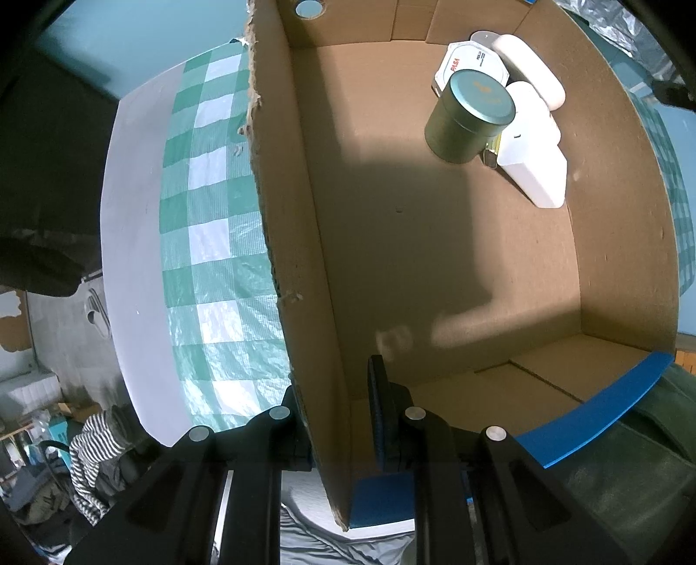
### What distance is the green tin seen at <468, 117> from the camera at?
I'd say 4.4 in.

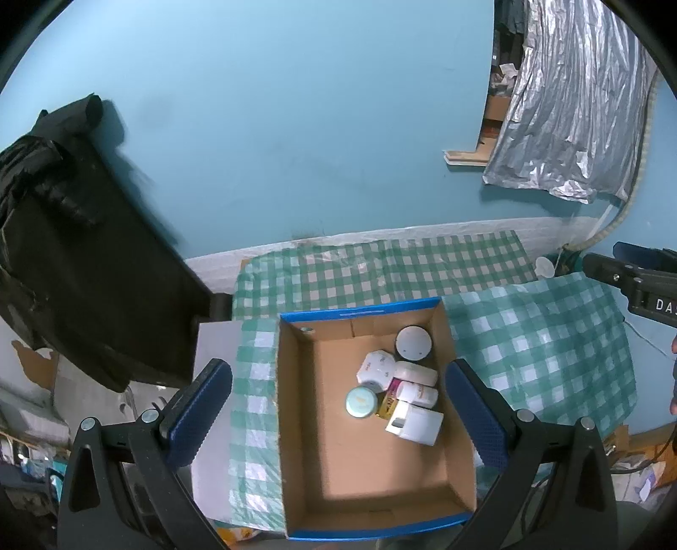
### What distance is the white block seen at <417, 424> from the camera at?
I'd say 11.8 in.

